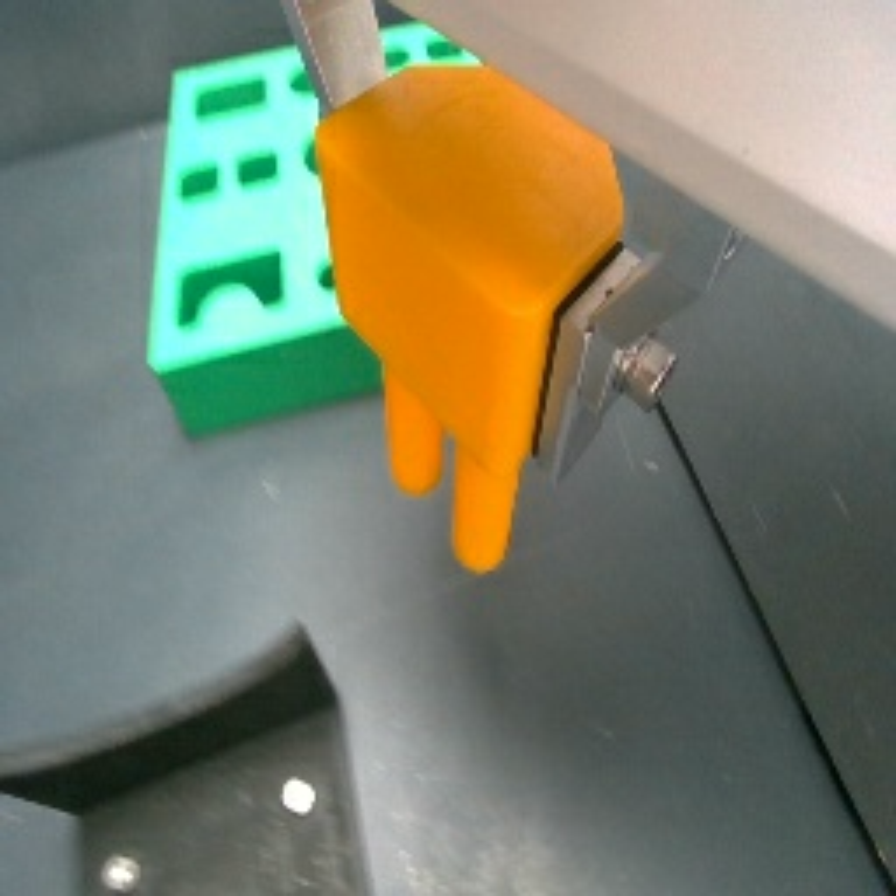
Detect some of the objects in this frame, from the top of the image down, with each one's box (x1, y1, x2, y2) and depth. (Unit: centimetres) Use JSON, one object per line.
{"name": "green block with holes", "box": [147, 24, 472, 434], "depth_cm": 30.1}
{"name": "black plastic part", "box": [0, 630, 368, 896], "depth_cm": 24.2}

